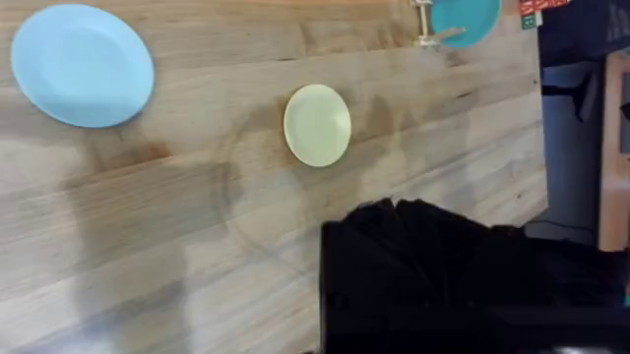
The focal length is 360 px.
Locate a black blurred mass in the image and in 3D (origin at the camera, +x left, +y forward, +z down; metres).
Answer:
(463,275), at (-0.058, 0.137, 0.036)

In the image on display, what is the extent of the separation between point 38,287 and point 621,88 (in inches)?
89.03

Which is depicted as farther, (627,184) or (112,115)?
(627,184)

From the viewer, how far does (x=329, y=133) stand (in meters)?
0.52

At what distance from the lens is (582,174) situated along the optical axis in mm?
1643

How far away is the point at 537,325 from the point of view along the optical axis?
103mm

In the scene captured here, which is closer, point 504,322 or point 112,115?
point 504,322

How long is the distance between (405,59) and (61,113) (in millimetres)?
498

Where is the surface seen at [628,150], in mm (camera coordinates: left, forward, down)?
(-1580, 1789, -149)

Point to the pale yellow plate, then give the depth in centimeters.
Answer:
[317, 125], 50.7 centimeters

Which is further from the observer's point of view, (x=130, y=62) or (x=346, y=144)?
(x=346, y=144)

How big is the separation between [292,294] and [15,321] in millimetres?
300

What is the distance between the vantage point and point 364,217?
17.2cm

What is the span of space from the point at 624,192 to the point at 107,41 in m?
2.34

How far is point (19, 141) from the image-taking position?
321 millimetres

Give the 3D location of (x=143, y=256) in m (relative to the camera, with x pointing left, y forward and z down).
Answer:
(0.181, 0.385, 0.081)

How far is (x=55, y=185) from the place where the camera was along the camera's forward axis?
33.8cm

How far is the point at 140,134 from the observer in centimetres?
37.8

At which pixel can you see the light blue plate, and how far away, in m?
(83,65), 0.343 m

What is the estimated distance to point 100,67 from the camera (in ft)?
1.15
